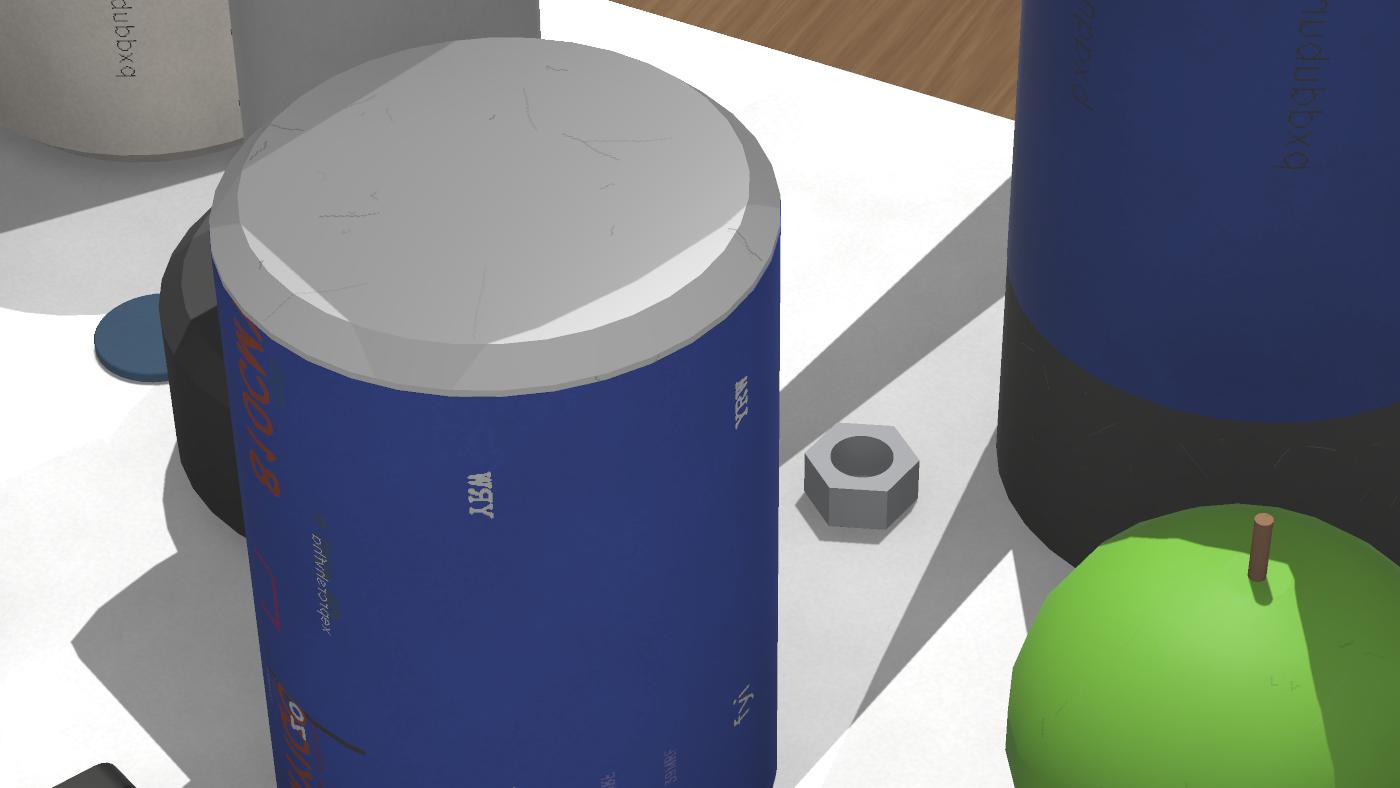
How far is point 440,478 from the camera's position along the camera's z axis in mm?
440

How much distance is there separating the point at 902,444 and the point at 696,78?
0.394 ft

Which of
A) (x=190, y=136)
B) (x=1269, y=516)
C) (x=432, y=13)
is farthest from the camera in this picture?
(x=190, y=136)

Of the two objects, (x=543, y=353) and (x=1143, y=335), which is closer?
(x=543, y=353)

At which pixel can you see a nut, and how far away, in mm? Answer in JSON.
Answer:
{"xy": [861, 458], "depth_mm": 576}

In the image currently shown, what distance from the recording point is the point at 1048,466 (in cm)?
55.5

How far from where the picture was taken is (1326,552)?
18.83 inches

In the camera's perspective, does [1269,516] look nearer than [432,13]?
Yes

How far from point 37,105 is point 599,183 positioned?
21.0 cm

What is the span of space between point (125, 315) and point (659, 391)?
0.194 m

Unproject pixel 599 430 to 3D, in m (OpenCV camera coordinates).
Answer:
(-0.012, 0.005, 0.438)

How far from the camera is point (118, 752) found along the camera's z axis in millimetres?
532

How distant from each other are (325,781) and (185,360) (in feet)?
0.296

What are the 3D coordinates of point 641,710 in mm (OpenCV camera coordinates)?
(-8, 42, 473)

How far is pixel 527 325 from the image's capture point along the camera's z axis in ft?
1.423

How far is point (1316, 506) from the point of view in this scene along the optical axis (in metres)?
0.538

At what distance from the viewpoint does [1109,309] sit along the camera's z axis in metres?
0.525

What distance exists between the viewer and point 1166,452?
1.753 ft
